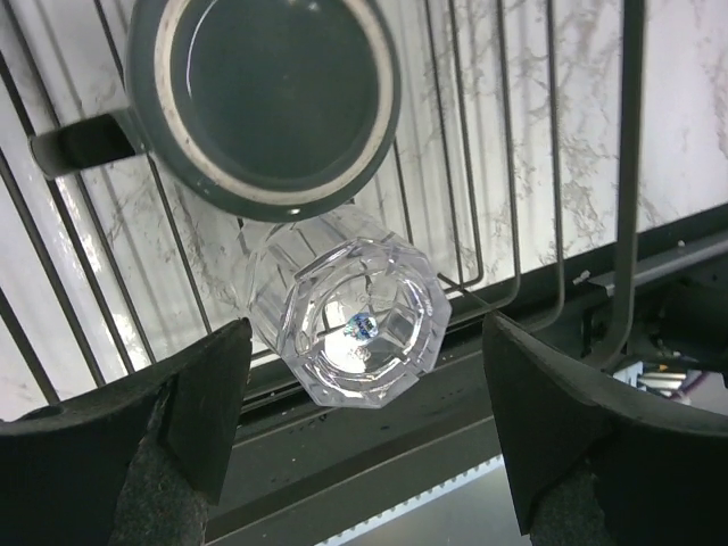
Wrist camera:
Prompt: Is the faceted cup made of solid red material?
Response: No, the faceted cup is clear and see-through.

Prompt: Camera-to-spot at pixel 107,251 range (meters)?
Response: 0.222

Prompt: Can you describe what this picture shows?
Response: An upside-down dark grey-green mug and a clear faceted cup sit on a black wire rack above a white marbled surface, with two dark gripper fingers at the bottom of the view.

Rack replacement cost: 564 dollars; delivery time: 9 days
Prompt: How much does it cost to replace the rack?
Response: 564 dollars

